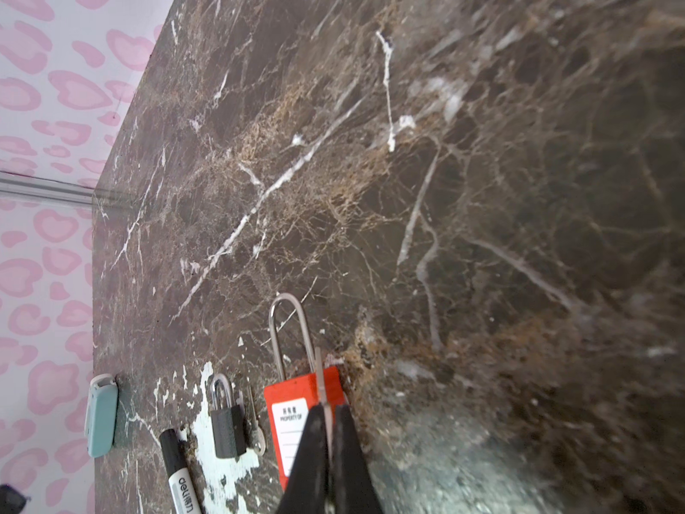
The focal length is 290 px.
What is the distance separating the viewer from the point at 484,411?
0.334 feet

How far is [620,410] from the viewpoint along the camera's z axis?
0.081 meters

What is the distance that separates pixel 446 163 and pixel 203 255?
20.9 cm

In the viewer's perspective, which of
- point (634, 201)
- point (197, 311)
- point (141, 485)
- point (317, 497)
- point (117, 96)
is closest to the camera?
point (317, 497)

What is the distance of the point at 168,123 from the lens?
0.313 m

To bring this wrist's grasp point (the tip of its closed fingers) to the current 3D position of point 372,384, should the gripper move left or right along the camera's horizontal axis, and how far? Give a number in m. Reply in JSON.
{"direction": "right", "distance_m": 0.020}

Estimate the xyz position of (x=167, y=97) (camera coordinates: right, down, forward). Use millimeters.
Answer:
(-201, -170, 319)

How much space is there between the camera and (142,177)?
0.368 meters

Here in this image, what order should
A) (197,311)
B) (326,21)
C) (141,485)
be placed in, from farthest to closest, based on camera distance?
(141,485) > (197,311) > (326,21)

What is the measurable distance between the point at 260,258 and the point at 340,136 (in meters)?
0.089

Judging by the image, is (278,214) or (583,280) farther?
(278,214)

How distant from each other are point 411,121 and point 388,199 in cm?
3.1

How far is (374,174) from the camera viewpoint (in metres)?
0.134

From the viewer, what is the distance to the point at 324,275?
0.499 feet

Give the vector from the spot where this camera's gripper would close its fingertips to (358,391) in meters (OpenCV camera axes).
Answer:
(0.014, 0.008, 0.041)

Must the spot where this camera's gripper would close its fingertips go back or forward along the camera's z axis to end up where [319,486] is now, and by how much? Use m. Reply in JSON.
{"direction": "back", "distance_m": 0.032}

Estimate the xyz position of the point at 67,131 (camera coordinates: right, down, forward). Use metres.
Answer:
(-0.488, -0.209, 0.484)

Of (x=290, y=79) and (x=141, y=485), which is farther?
(x=141, y=485)

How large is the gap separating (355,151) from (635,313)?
0.369 feet

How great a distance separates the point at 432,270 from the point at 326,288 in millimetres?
57

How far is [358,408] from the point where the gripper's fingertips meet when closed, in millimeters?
46

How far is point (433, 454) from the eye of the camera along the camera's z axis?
0.368ft

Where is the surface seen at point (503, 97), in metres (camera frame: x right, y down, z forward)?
(0.055, -0.051, 0.102)

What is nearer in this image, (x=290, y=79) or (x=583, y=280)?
(x=583, y=280)

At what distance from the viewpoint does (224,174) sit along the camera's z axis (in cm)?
22.5

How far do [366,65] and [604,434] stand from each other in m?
0.156

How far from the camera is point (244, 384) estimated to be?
196 millimetres
